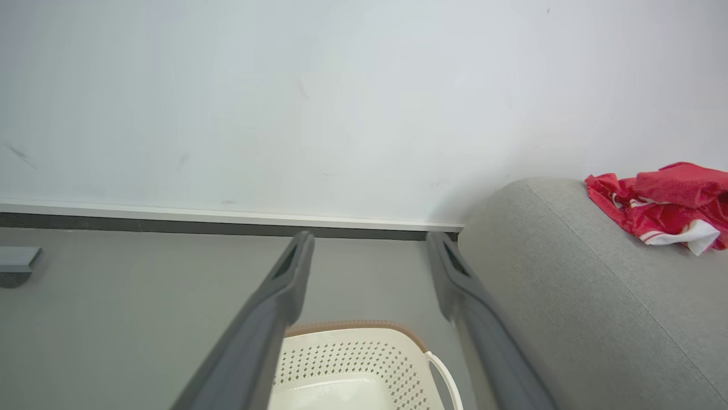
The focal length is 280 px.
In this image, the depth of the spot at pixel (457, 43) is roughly 49.1 centimeters.
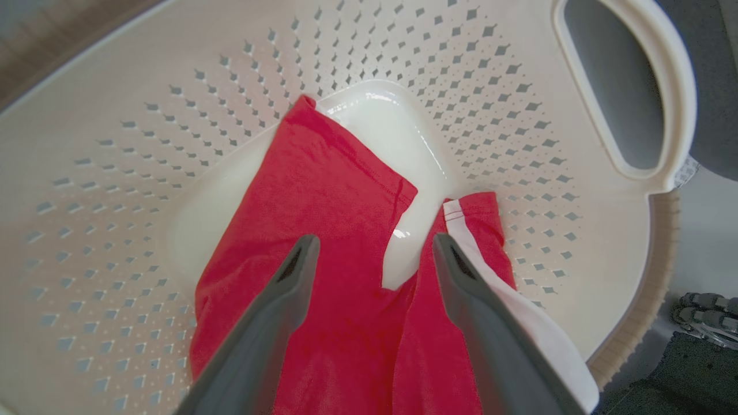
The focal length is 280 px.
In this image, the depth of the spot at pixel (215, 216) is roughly 22.4 centimeters.
